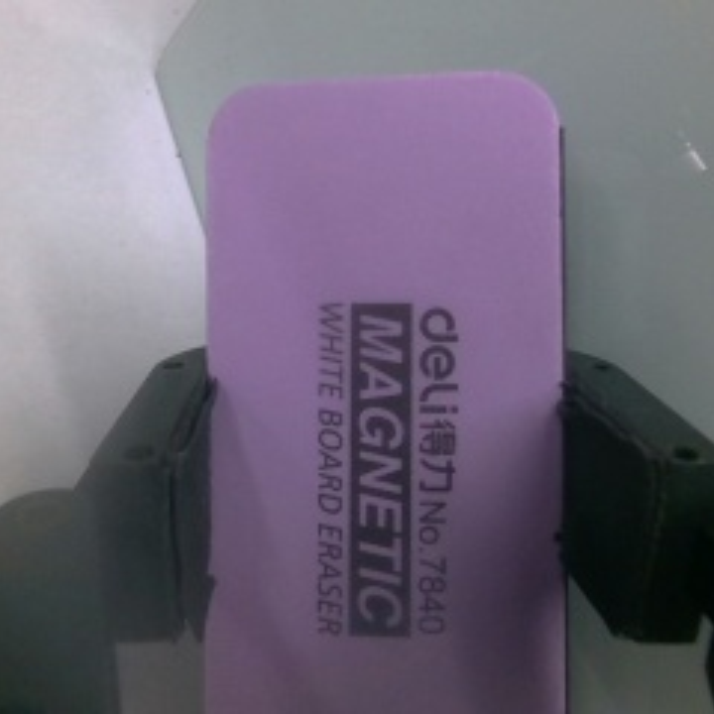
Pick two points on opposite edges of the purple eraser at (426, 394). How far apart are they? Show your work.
Physical span ≈ 4.1 cm
Opposite edges: (221, 394), (557, 394)
Span in pixels = 557 − 221 = 336 px
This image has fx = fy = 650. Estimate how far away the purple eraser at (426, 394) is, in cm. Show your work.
Distance = focal length × physical span / span in pixels = 650 × 4.1 / 336 = 7.9 cm
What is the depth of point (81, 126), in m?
0.18
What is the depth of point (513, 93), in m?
0.08
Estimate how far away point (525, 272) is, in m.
0.08
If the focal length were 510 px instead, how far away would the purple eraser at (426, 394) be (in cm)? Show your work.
Distance = focal length × physical span / span in pixels = 510 × 4.1 / 336 = 6.2 cm
